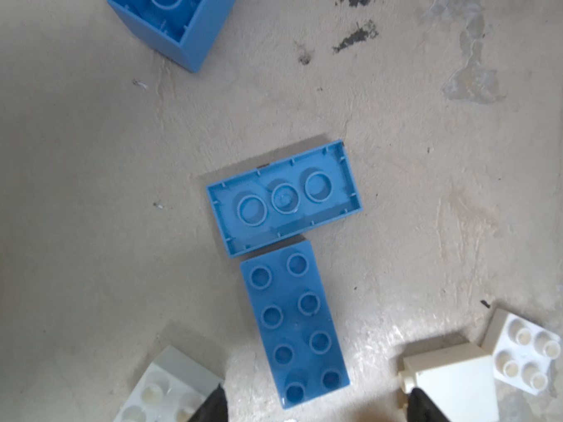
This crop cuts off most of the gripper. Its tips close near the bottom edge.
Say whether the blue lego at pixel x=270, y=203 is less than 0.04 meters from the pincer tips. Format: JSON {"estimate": false}
